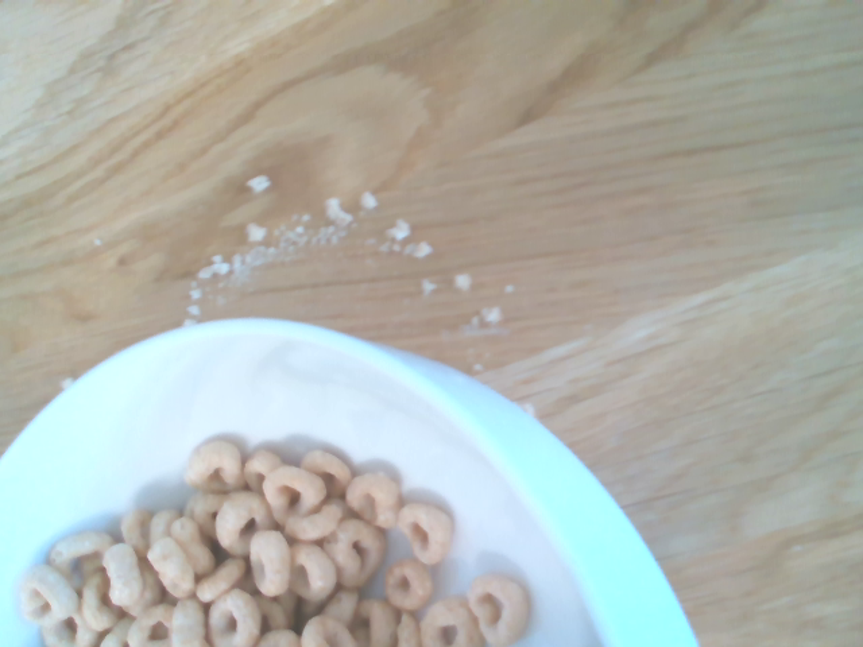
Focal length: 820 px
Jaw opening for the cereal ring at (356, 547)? 1.2 cm
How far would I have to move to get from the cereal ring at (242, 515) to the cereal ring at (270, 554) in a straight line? 1.0 cm
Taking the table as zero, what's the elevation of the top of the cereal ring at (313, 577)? 2.4 cm
